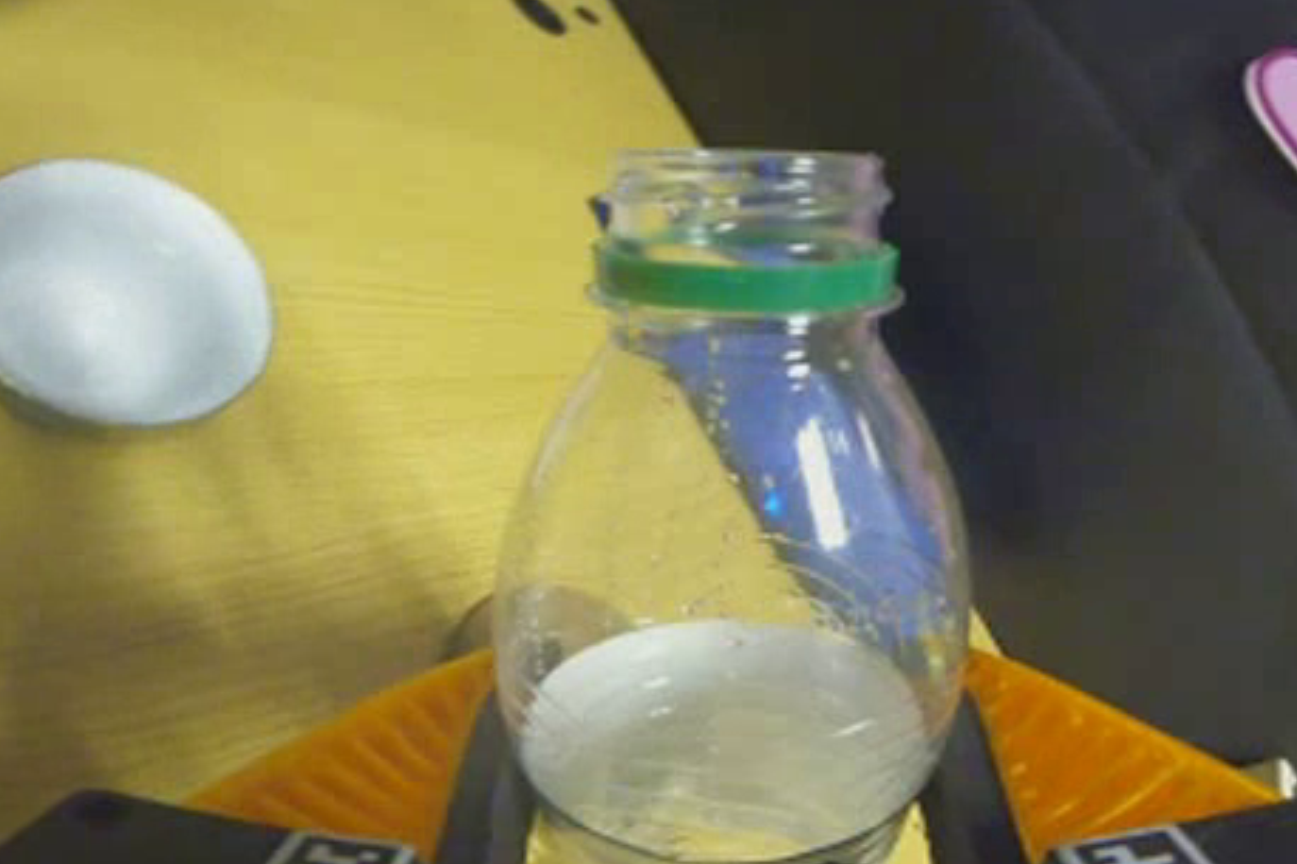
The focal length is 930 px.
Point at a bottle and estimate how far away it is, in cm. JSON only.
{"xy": [737, 556], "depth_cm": 9.7}
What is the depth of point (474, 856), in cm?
8.5
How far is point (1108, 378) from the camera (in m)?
0.54
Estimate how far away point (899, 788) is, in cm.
10.5
